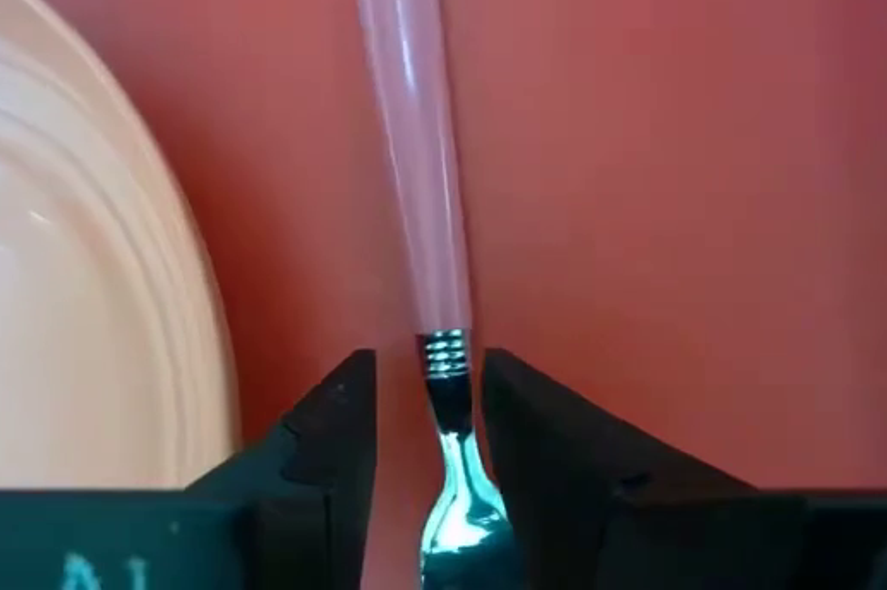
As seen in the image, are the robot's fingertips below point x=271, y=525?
no
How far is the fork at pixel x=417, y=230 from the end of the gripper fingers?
33 millimeters
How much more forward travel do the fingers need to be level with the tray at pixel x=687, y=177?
19 millimeters
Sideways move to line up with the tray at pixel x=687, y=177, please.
53 millimeters to the right
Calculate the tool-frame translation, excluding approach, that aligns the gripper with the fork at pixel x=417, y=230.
2 millimeters to the left, 25 millimeters up
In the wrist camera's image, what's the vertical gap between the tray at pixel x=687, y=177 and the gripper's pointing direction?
37 millimeters up
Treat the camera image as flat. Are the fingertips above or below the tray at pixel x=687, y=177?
below
